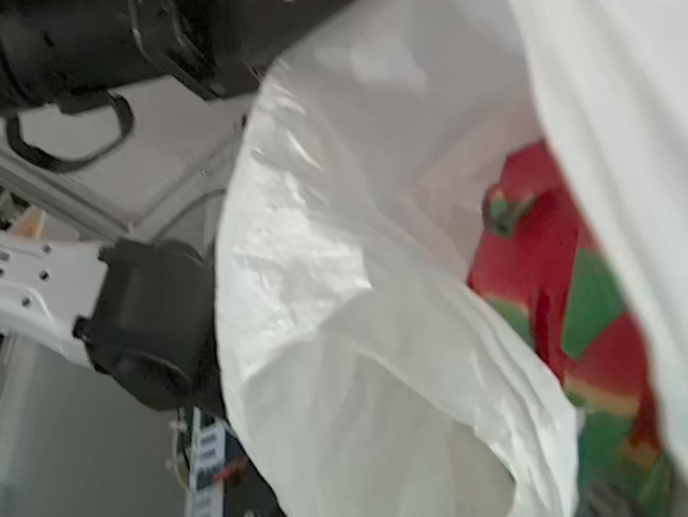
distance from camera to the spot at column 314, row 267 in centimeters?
19.8
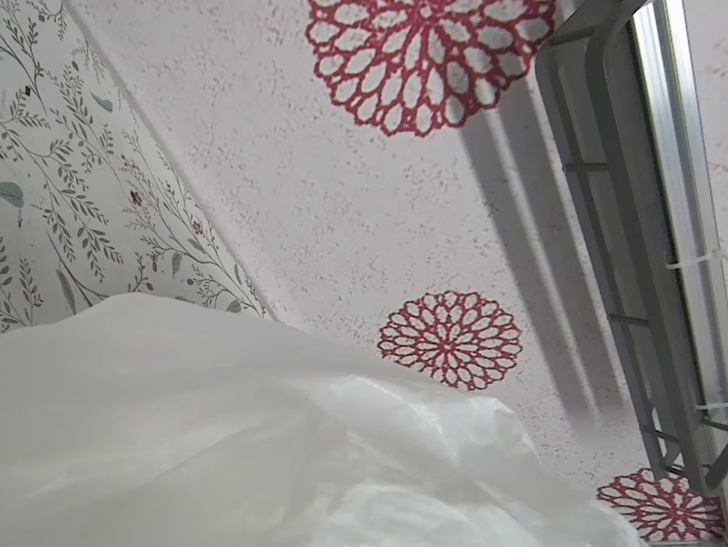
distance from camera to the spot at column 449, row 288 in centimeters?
66.0
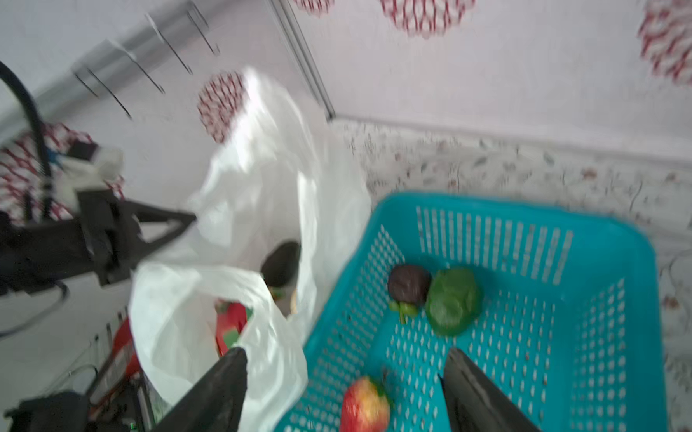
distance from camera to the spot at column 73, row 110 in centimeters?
47.4
